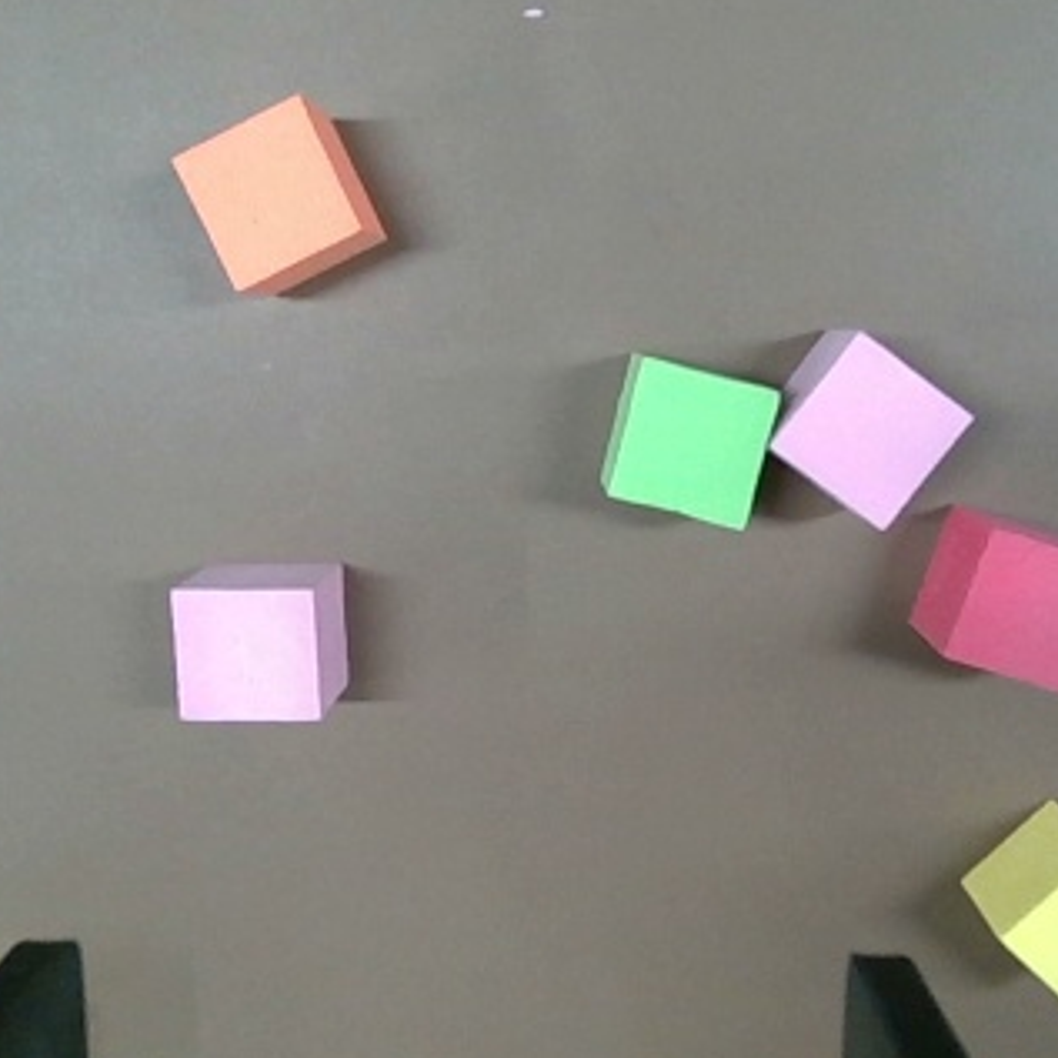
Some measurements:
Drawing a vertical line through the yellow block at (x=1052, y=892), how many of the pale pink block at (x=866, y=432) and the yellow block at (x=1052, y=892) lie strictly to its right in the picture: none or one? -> none
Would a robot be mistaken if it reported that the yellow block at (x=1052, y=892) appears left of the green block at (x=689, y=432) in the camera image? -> yes
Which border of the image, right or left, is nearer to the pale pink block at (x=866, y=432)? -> right
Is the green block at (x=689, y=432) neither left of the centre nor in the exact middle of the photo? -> yes
